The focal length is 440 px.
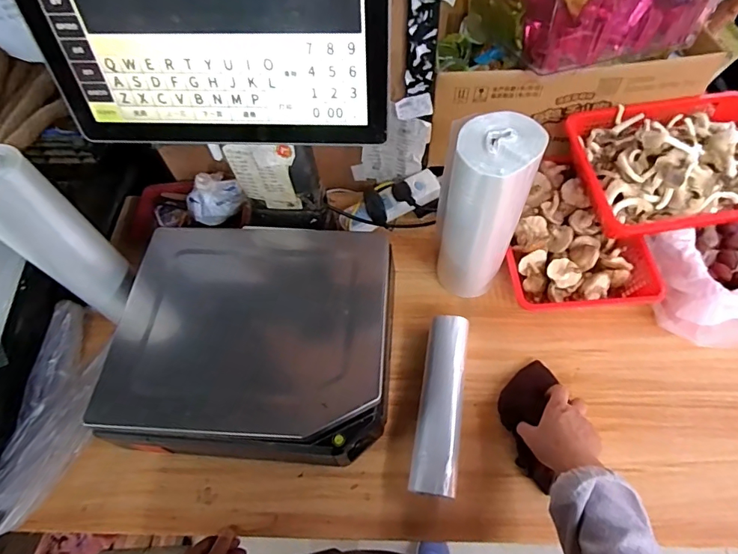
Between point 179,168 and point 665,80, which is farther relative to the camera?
point 179,168

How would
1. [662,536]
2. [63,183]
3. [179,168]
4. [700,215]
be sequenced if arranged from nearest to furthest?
[662,536]
[700,215]
[63,183]
[179,168]

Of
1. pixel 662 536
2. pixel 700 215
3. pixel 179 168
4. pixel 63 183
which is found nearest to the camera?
pixel 662 536

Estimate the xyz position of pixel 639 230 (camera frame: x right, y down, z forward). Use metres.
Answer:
(0.392, -0.068, 0.644)

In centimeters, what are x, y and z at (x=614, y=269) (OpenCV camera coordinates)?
(39.0, -1.2, 70.4)

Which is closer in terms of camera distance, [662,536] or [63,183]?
[662,536]

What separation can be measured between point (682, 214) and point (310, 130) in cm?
53.7

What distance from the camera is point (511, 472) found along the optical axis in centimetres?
61.6

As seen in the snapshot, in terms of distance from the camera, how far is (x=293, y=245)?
0.763 meters

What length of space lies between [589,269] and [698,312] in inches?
6.12

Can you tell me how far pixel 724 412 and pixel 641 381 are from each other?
0.367ft

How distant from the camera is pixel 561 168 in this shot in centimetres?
77.8

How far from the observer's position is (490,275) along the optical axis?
707 mm

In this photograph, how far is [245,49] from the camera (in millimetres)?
431

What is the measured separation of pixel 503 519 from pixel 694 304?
41.2 cm

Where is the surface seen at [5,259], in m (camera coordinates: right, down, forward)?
(-0.528, -0.026, 0.645)

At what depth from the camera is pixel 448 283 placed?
2.427ft

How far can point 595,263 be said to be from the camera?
71.6 centimetres

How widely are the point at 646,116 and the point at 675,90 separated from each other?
6.2 cm

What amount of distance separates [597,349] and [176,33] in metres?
0.693

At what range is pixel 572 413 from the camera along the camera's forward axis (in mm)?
569

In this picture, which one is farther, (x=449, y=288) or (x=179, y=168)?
(x=179, y=168)

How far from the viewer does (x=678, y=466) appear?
608mm
